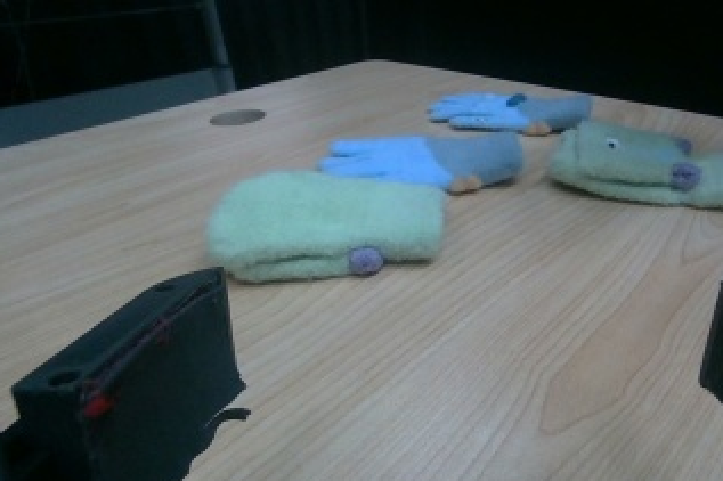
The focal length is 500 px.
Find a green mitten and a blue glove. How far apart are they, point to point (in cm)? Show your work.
Green mitten: pixel (302, 224), depth: about 23.1 cm
Blue glove: pixel (452, 165), depth: about 30.8 cm
Offset in the image plane: about 8.7 cm
Depth offset = 30.8 - 23.1 = 7.7 cm
Total distance = sqrt(offset in the image plane^2 + depth offset^2) = sqrt(8.7^2 + 7.7^2) = 11.6 cm
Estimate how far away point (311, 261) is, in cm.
22.8
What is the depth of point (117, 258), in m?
0.251
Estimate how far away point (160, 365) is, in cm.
7.0
